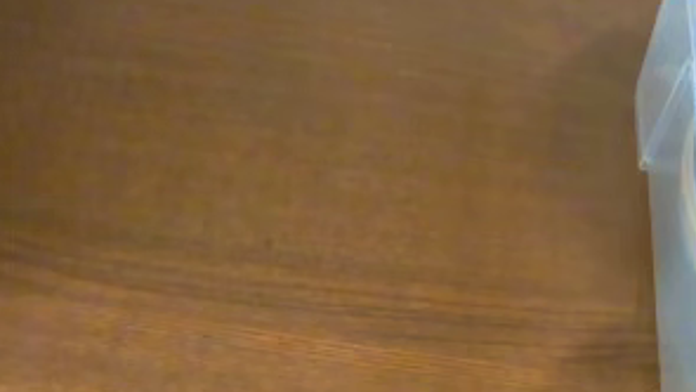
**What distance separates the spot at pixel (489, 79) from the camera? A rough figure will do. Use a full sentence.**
Measured from the camera, the spot at pixel (489, 79) is 48 centimetres away.

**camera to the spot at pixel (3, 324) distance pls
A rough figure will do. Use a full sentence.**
The distance between the lens and the spot at pixel (3, 324) is 40 centimetres.

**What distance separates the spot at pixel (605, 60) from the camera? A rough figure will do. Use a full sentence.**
The camera sees the spot at pixel (605, 60) at a depth of 49 centimetres.

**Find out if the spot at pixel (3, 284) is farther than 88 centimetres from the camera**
No

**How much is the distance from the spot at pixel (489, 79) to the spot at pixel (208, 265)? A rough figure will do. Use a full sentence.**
The spot at pixel (208, 265) lies at a distance from the spot at pixel (489, 79) of about 21 centimetres.

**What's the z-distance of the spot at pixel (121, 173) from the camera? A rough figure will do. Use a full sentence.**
The z-distance from the camera to the spot at pixel (121, 173) is 45 centimetres.

